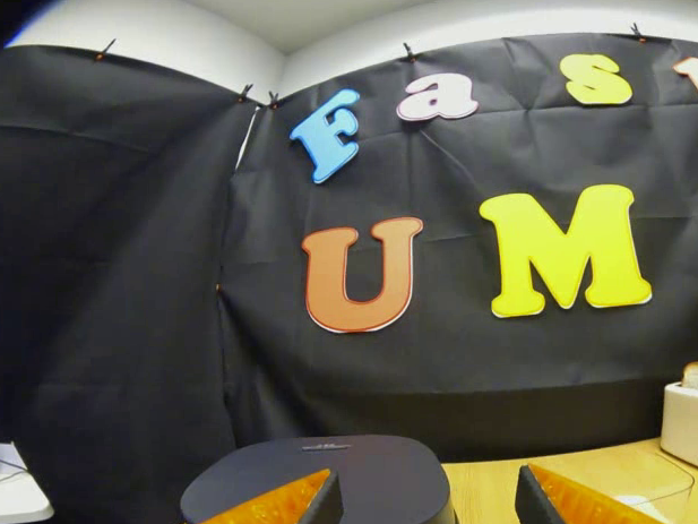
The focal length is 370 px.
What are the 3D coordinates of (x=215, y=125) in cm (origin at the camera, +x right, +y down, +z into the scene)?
(-48.5, -54.8, 111.3)

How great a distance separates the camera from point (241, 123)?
1.198 meters

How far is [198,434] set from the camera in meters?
0.794

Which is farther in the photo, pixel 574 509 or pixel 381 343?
pixel 381 343

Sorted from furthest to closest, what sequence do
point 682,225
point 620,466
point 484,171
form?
point 484,171
point 682,225
point 620,466

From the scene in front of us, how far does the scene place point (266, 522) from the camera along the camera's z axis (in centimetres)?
8.9

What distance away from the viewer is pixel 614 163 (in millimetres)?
607

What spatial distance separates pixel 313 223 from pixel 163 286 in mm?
456

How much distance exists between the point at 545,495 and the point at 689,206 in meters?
0.791

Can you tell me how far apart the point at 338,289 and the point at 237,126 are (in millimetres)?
820

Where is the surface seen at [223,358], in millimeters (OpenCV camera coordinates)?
(-358, 279, 921)

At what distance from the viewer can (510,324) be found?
2.136ft

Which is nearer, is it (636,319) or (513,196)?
(636,319)

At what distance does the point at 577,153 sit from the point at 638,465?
0.751m

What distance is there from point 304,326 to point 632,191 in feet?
2.710

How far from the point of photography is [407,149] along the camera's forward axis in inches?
35.41

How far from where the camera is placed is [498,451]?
0.603 meters

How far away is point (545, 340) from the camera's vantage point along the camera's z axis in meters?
0.607

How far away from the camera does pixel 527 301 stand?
645 millimetres

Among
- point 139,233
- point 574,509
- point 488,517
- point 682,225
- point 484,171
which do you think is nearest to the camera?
point 574,509

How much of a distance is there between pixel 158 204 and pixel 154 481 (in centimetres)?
83.9

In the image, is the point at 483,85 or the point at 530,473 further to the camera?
the point at 483,85

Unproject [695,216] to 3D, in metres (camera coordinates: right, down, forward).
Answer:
(0.691, -0.156, 0.484)
